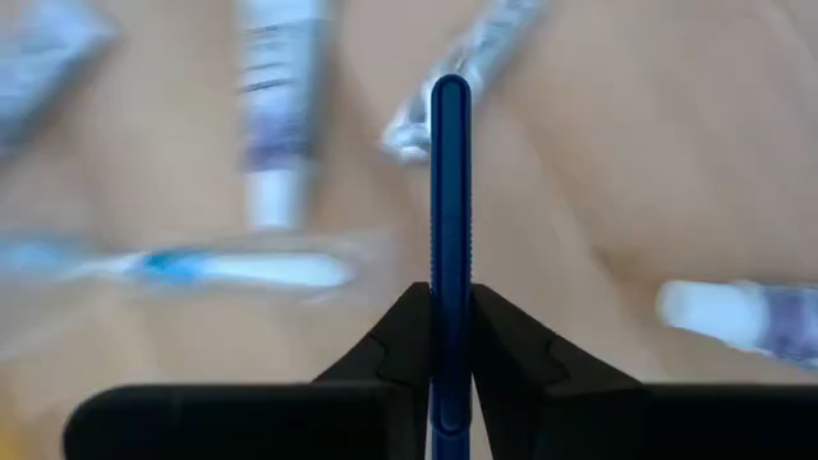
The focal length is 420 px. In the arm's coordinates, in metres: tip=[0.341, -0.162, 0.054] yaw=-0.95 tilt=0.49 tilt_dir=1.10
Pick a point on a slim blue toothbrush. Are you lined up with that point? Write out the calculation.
Slim blue toothbrush: pixel (449, 192)
Going straight down, the gripper lands at: (450, 305)
Gap right in the picture ≈ 0.003 m
Gap up in the picture ≈ 0.027 m
Picture right, in the arm's axes = (cos(yaw), sin(yaw)) = (cos(-0.95), sin(-0.95)) = (0.582, -0.813)
Picture up, in the arm's axes = (-sin(yaw), cos(yaw)) = (0.813, 0.582)
Move = gap right × picture right + gap up × picture up = 0.003 × (0.582, -0.813) + 0.027 × (0.813, 0.582) = (0.024, 0.013) m
Target = tip + move = (0.341, -0.162) + (0.024, 0.013) = (0.365, -0.149) m
Distance to move = √(0.024² + 0.013²) = 0.027 m
Lined up (within 0.02 m)? 0.027 ≥ 0.02, so no
